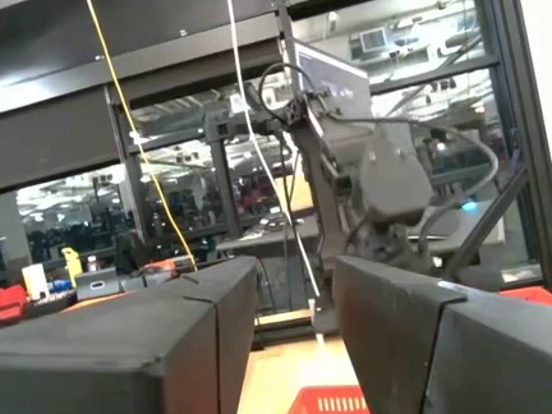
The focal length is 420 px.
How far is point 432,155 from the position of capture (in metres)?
2.515

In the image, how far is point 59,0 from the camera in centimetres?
250.7

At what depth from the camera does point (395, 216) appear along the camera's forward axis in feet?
1.218

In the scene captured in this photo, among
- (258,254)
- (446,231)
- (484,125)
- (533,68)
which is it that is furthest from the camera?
(484,125)

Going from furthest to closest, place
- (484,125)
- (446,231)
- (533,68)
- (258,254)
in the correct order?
(484,125) → (258,254) → (446,231) → (533,68)

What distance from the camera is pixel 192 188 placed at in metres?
2.644

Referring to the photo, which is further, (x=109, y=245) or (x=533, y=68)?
(x=109, y=245)

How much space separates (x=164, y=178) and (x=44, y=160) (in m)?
0.773

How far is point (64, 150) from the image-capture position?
255.2 centimetres

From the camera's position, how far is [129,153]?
2533 millimetres

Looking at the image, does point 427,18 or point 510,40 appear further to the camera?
point 427,18

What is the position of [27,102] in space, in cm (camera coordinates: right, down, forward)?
(-158.1, -66.2, 253.4)

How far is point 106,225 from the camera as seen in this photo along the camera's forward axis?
2629 mm

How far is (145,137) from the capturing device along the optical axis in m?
2.627

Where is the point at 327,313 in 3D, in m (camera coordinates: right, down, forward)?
(0.093, 0.195, 0.761)

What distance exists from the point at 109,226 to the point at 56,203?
38.5cm

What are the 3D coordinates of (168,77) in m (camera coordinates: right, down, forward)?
(-0.658, -0.788, 2.473)

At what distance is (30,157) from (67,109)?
15.74 inches

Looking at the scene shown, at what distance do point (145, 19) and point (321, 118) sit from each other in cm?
226.7

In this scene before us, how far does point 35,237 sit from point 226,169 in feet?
7.046

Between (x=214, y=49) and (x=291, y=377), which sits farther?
(x=214, y=49)

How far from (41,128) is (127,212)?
0.766 m

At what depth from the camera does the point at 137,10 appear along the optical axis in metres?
2.455
